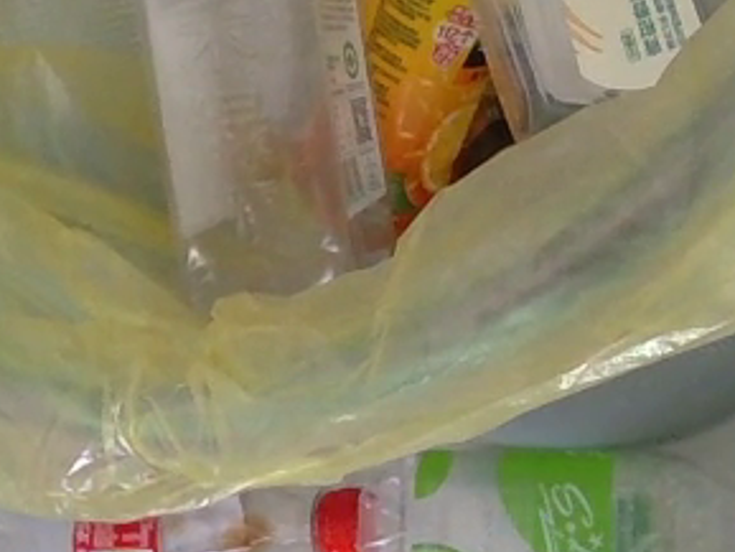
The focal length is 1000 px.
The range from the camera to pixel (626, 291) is 12.9 cm.
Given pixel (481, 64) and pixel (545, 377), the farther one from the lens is pixel (481, 64).
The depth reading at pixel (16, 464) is 15.7 cm.
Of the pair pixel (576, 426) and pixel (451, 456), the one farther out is pixel (451, 456).
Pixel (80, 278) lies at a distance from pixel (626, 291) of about 10.6 cm.
